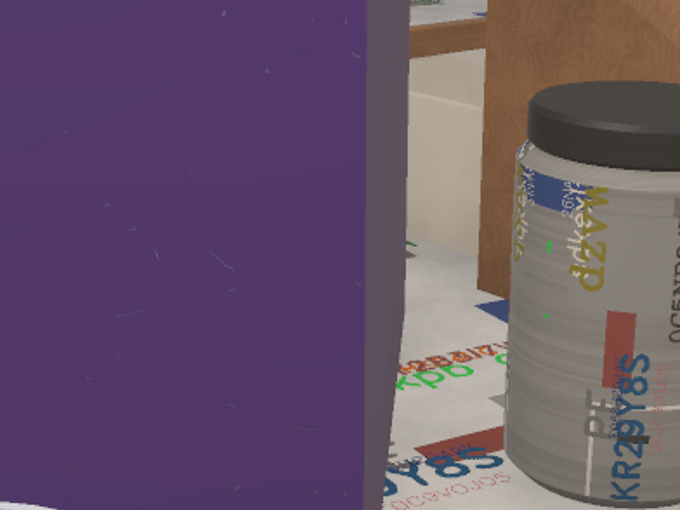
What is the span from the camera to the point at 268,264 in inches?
14.18

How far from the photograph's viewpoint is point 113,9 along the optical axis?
0.344m

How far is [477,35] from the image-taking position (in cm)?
88.2

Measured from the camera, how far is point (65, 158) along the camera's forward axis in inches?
14.02

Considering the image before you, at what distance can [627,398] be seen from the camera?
1.538ft

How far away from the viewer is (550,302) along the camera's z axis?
1.556ft

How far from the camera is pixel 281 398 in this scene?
1.218 feet

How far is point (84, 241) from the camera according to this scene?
0.362 m
